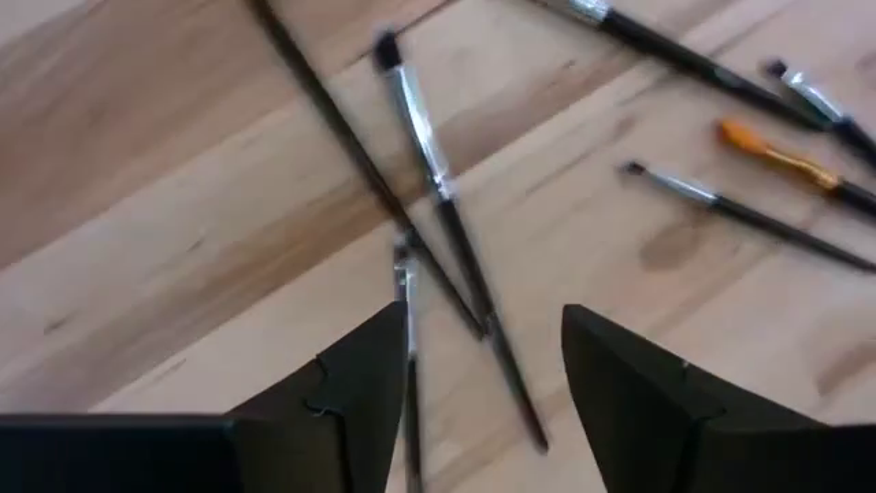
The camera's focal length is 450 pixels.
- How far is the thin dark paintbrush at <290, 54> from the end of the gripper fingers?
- about 3.5 in
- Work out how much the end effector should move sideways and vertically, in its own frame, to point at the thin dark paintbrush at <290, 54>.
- 2.0 in to the left, 2.5 in up
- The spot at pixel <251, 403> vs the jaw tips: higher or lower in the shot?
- lower
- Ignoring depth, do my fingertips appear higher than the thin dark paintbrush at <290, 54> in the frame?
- no
